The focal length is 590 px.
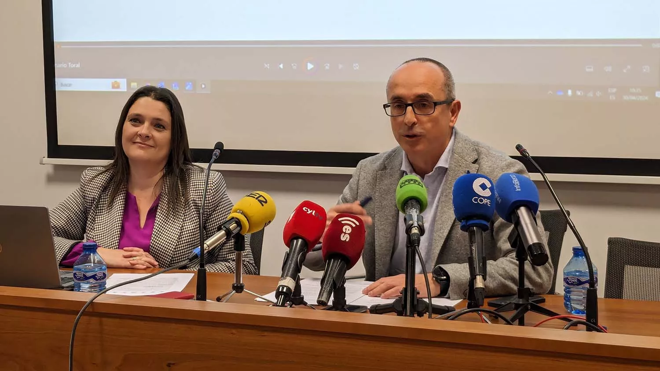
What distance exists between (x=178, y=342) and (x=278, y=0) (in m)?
2.49

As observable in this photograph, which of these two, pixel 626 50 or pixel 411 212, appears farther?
pixel 626 50

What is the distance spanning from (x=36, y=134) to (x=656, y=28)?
3.43 meters

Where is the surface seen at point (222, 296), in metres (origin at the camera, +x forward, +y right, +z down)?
(1.61, -0.29, 0.30)

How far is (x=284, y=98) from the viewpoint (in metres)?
3.20

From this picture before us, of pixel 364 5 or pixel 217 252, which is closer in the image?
pixel 217 252

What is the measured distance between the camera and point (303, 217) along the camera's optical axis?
124cm

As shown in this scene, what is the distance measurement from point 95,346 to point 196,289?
1.06 feet

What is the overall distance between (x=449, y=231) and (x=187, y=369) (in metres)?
1.14

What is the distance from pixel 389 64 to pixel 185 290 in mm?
1779

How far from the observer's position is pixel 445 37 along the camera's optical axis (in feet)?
9.68

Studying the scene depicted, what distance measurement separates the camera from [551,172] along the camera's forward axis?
2846mm

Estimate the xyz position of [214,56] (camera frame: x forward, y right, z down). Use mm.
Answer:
(3258, -640, -713)

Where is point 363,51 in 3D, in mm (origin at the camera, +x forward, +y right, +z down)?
(3059, 175, -699)

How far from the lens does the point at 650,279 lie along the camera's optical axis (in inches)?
72.1

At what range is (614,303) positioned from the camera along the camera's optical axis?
1.64 metres

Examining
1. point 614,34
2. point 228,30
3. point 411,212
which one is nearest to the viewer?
point 411,212

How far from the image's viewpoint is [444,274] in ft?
5.23

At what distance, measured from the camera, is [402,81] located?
6.52 feet

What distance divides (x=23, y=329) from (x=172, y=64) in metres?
2.45

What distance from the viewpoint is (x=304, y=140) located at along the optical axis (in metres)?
3.19

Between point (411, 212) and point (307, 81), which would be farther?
point (307, 81)

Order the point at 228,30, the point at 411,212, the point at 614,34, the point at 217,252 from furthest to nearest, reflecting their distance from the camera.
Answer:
the point at 228,30, the point at 614,34, the point at 217,252, the point at 411,212
